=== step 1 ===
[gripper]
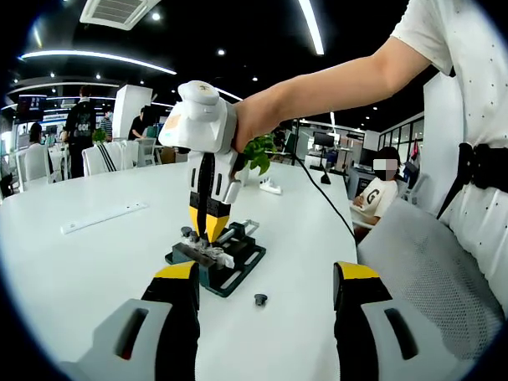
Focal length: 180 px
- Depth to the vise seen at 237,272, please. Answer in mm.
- 280 mm.
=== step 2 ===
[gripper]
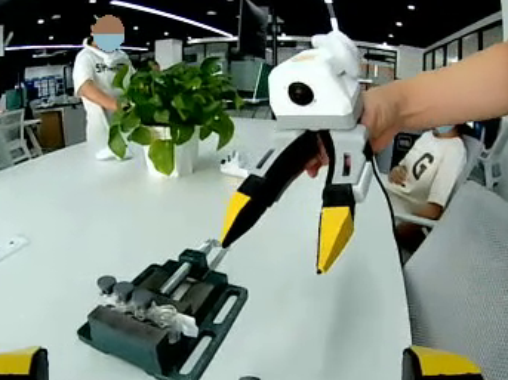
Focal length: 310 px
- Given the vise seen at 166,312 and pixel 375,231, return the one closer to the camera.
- The vise seen at 166,312.
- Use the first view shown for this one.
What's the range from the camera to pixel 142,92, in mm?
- 4227 mm.
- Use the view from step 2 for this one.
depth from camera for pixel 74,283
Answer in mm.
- 345 mm.
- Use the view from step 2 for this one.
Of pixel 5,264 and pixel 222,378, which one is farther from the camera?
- Pixel 5,264.
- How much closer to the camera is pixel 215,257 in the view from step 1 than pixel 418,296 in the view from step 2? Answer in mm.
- 119 mm.
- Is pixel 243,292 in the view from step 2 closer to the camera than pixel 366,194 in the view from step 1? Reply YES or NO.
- YES.
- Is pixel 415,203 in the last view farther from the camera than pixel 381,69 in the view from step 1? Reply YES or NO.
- YES.
